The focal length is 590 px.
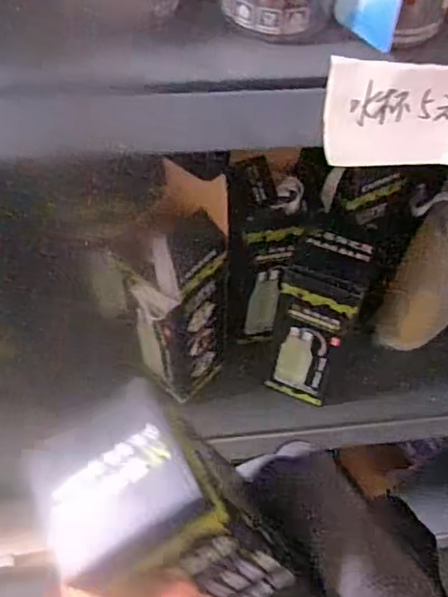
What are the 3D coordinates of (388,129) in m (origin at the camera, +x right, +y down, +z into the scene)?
(0.088, -0.088, 0.315)

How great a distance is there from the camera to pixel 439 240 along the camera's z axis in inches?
24.47

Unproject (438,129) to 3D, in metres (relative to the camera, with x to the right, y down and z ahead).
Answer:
(0.115, -0.089, 0.318)

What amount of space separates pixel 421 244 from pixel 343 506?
39.6 centimetres

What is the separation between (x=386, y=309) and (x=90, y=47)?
461 millimetres

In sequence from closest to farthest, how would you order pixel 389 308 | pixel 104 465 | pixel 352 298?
1. pixel 104 465
2. pixel 352 298
3. pixel 389 308

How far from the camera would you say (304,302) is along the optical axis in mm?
537

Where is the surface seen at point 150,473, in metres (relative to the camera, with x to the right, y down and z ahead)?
(-0.033, 0.081, 0.265)

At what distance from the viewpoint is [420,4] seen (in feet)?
1.010

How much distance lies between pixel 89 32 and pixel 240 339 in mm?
422

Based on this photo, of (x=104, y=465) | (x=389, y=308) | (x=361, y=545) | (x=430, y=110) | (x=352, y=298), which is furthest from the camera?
(x=361, y=545)

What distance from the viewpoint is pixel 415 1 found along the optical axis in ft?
1.005

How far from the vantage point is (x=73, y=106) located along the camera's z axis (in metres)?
0.819

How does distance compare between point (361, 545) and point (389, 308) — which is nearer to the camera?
point (389, 308)

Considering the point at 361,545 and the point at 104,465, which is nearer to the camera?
the point at 104,465

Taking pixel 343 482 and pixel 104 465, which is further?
pixel 343 482

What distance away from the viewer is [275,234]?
1.861 ft

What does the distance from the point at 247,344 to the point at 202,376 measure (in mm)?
73

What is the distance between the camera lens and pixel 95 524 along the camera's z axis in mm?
263

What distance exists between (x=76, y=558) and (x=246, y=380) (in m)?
0.482

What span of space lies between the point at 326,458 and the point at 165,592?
545 mm

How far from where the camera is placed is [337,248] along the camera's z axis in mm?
524

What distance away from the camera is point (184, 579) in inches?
11.70
